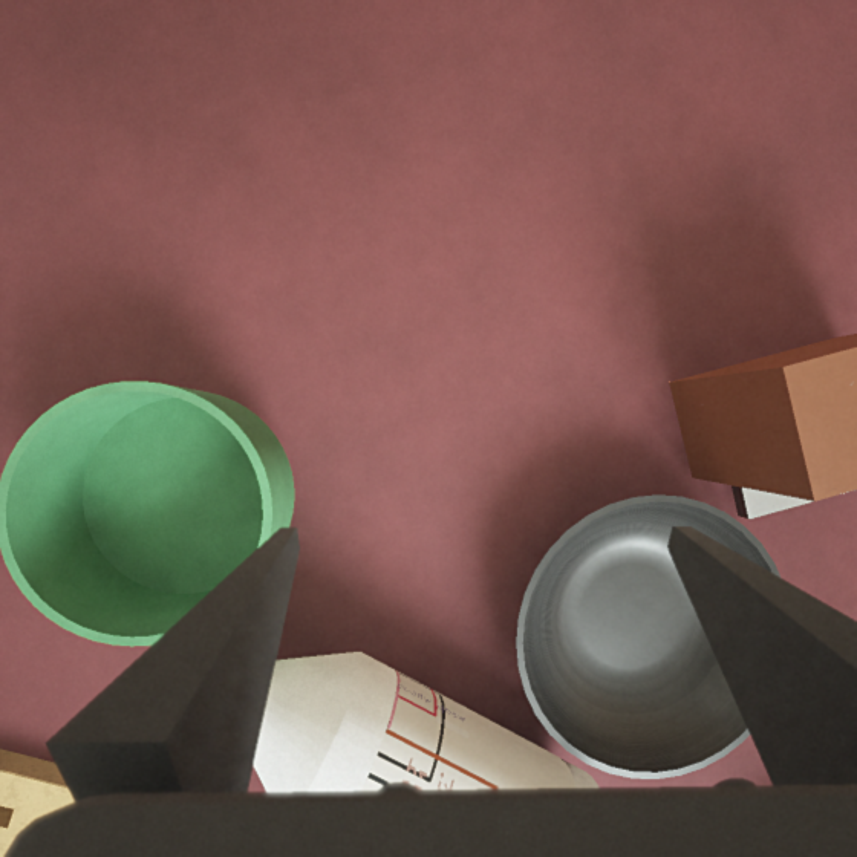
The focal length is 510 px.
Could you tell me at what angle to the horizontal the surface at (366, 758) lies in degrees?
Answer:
27°
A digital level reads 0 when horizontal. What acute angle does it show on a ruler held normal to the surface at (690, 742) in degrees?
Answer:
35°
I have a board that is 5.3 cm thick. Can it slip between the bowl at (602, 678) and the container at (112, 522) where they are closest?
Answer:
yes
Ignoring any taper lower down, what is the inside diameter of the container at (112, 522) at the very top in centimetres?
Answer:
9.5 cm
